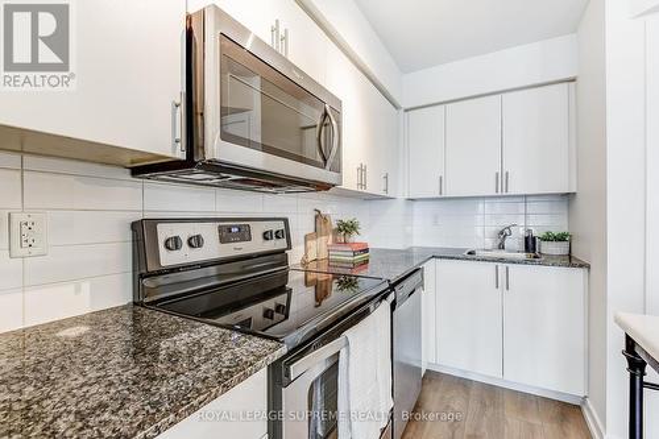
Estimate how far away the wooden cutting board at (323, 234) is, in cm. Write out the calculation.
Opposite edges: (323, 212), (323, 259)
Physical size ≈ 31.1 cm
Apparent size = 259 − 212 = 47 px
Focal length ≈ 320 px
Distance from the camera = focal length × physical size / apparent size = 320 × 31.1 / 47 = 211.7 cm
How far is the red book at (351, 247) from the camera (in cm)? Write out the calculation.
Opposite edges: (328, 246), (369, 246)
Physical size ≈ 25.3 cm
Apparent size = 369 − 328 = 41 px
Distance from the camera = focal length × physical size / apparent size = 320 × 25.3 / 41 = 197.5 cm
